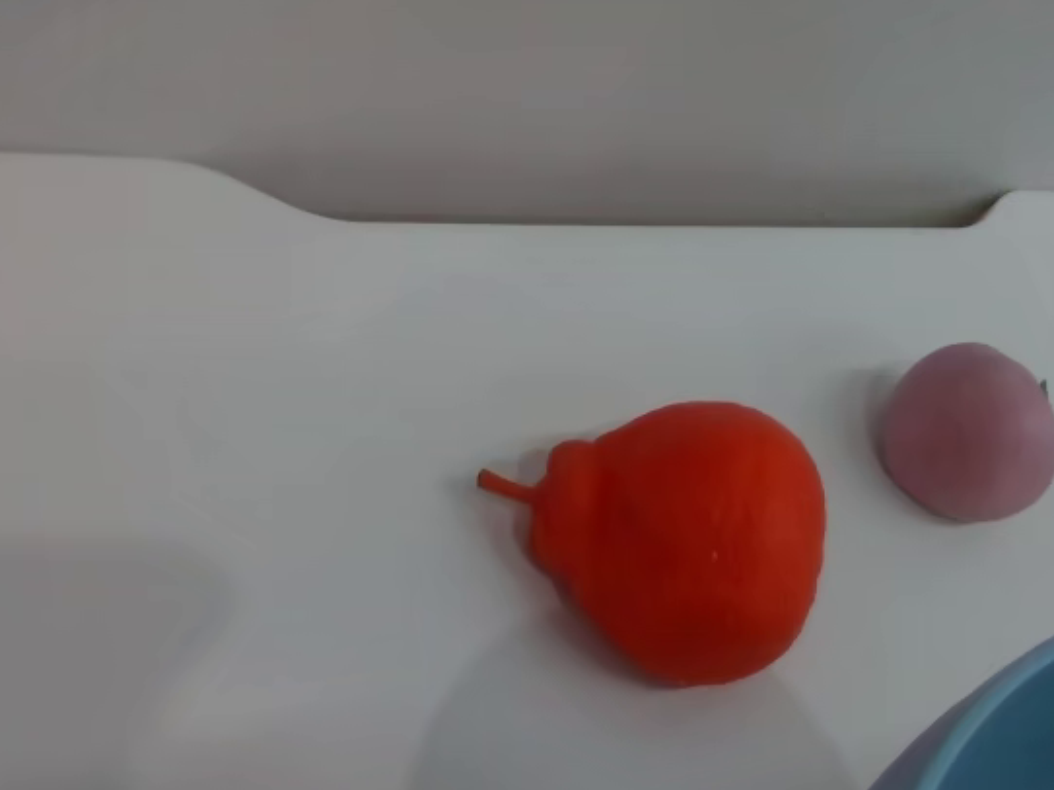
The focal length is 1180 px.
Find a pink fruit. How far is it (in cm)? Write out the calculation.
Pixel: (969, 430)
Opposite edges: (925, 507), (1020, 364)
Apparent size = sqrt((1020 - 925)^2 + (507 - 364)^2) = 172 px
Actual size: about 5.9 cm
Depth = focal length * actual size / apparent size = 1180 * 5.9 / 172 = 40.5 cm
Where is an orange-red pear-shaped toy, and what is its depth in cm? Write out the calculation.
Pixel: (679, 524)
Opposite edges: (628, 422), (723, 682)
Apparent size = sqrt((723 - 628)^2 + (682 - 422)^2) = 277 px
Actual size: about 8.1 cm
Depth = focal length * actual size / apparent size = 1180 * 8.1 / 277 = 34.5 cm
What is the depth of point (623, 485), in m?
0.340
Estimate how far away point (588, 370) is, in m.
0.409
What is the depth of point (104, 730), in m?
0.289
